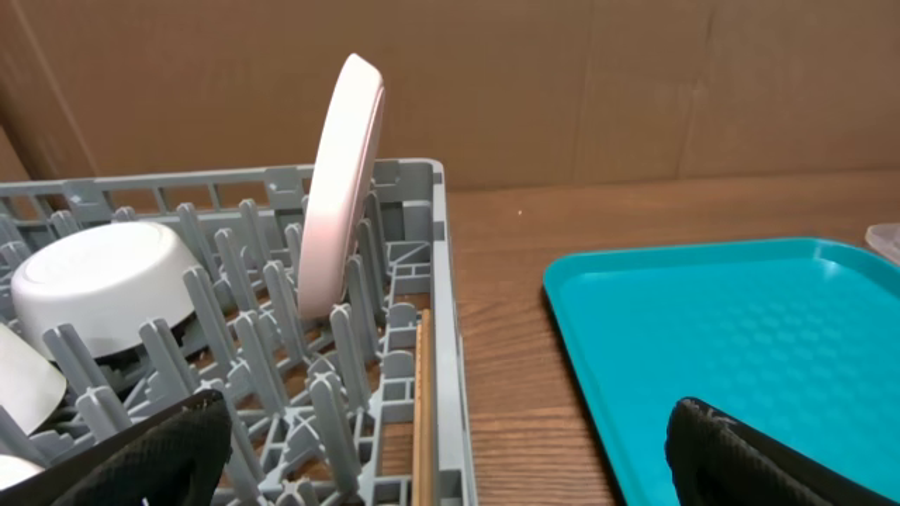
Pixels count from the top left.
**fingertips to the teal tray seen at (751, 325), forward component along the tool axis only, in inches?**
8.8

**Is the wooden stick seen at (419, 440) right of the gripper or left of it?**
left

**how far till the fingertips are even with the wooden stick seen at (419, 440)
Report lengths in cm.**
10.7

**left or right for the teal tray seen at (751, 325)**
right

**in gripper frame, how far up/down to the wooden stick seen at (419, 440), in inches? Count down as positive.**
5.0

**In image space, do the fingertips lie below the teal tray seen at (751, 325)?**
yes

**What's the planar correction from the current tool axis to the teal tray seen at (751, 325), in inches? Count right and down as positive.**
9.2, 5.2

